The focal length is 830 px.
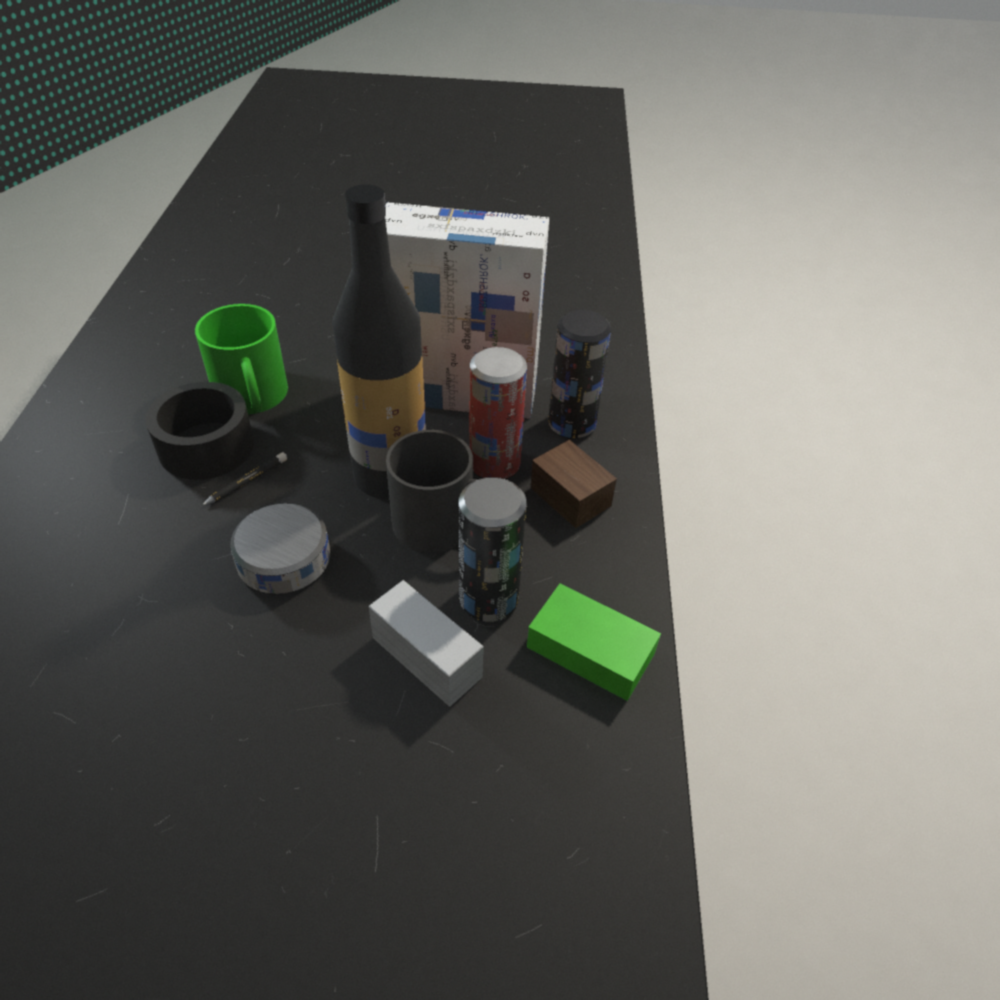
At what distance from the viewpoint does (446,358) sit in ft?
2.855

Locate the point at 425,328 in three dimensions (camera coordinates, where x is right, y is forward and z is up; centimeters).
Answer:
(-7.6, 84.6, 17.5)

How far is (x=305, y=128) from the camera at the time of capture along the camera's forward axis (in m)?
1.413

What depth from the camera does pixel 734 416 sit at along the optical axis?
2.126 meters

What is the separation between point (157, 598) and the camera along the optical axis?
0.735 m

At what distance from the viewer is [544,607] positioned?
70.4 cm

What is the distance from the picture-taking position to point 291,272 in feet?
3.622

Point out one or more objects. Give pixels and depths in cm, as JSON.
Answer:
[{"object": "pen", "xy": [246, 478], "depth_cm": 82.9}, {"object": "can", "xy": [496, 411], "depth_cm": 77.6}]

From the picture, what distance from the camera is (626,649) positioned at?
678mm

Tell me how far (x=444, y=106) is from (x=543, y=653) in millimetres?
1164

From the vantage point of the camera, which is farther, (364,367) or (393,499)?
(393,499)

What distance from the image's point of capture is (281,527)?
0.750m

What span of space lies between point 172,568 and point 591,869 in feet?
1.477

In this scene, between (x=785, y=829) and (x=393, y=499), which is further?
(x=785, y=829)

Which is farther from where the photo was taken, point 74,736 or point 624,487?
point 624,487

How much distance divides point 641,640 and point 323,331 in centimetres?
57.1

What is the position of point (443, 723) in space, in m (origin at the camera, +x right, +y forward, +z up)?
(-0.045, 0.661, -0.179)

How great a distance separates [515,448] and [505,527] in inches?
7.91
